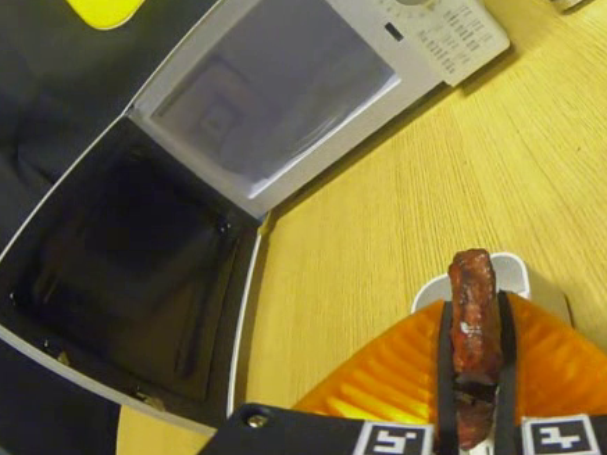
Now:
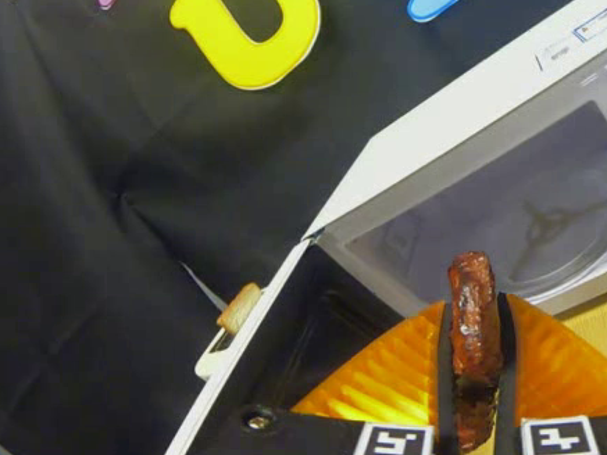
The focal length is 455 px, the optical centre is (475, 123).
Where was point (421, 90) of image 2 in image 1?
hidden
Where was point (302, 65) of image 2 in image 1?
[147, 1]
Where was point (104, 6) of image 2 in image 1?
out of view
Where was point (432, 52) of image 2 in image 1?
out of view
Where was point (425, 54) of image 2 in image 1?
out of view
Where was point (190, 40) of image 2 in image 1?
out of view
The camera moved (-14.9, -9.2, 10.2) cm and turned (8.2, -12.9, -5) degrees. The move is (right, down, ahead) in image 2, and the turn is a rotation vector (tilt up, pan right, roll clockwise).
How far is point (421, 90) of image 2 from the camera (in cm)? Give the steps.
Same point in image 1: hidden, so can't triangulate
Estimated depth ≈ 76.6 cm
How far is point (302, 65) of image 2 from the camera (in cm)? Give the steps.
Same point in image 1: (147, 1)
Lens distortion: too large to triangulate
Estimated depth ≈ 76.3 cm
